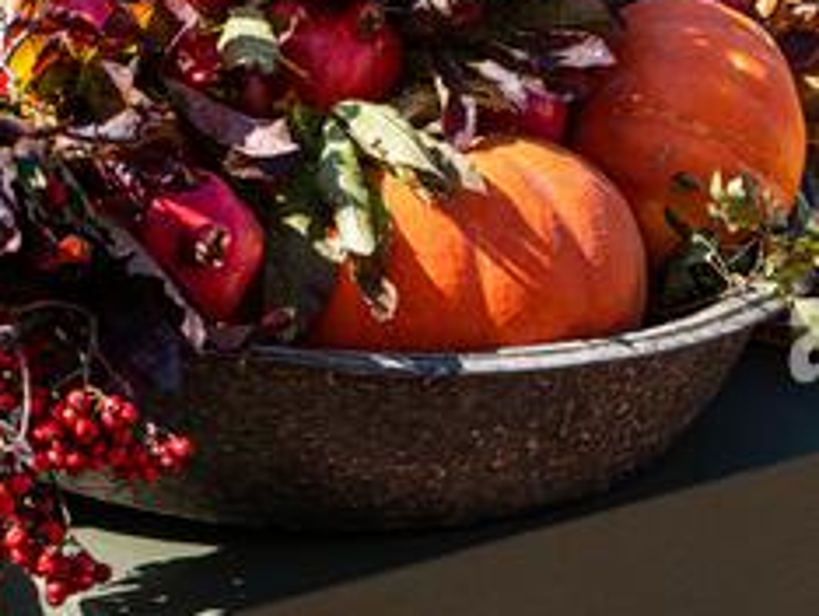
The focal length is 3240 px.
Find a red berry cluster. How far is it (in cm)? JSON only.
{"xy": [19, 477], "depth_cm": 156.2}
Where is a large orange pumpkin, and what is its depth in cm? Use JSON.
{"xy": [502, 260], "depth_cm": 175.1}
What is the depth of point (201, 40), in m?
1.768
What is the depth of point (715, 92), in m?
1.889
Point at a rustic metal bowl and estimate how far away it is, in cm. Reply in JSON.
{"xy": [439, 425], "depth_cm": 169.9}
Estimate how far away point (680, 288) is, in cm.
184.4
